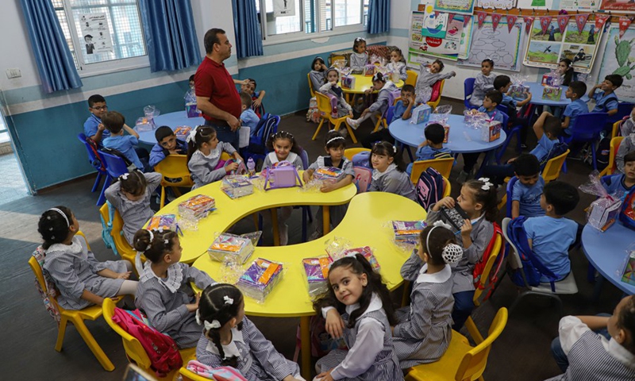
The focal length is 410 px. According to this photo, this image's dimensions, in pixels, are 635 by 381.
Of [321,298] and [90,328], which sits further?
[90,328]

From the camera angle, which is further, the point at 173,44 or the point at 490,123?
the point at 173,44

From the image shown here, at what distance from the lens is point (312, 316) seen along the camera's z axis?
7.87 feet

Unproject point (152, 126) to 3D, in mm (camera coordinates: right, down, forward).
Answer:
(-2033, -785, 5043)

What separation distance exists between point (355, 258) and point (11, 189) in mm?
5415

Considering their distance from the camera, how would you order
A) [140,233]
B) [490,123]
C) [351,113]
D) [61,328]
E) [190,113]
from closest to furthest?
[140,233]
[61,328]
[490,123]
[190,113]
[351,113]

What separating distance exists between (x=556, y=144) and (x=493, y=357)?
7.83 feet

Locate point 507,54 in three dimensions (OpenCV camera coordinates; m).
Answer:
(3.64, -2.61, 7.86)

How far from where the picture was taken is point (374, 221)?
3.00 m

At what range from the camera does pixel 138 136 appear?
4.83 metres

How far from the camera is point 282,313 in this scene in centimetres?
221

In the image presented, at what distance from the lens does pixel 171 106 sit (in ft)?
21.3

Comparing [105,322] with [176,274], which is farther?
[105,322]

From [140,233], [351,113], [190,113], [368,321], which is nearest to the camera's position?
[368,321]

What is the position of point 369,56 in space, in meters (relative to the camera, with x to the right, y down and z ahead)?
(1.12, -2.88, 8.84)

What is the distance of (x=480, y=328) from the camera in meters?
3.18

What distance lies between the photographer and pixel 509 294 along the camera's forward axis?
138 inches

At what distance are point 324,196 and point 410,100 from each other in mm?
2539

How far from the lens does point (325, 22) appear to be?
845cm

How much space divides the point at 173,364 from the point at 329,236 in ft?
4.01

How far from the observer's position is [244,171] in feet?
12.8

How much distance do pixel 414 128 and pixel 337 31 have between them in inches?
180

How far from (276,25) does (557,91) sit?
489 centimetres
